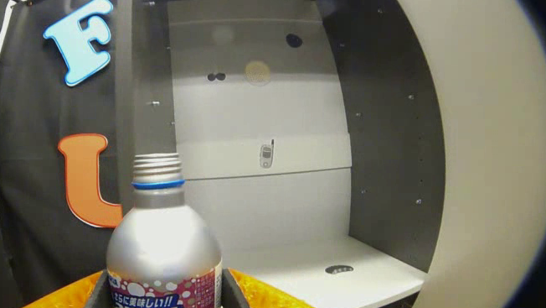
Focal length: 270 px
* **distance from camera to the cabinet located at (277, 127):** 51.2 cm
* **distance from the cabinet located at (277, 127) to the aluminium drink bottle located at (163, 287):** 44.0 cm
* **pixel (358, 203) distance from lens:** 51.4 cm
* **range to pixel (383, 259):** 38.9 cm
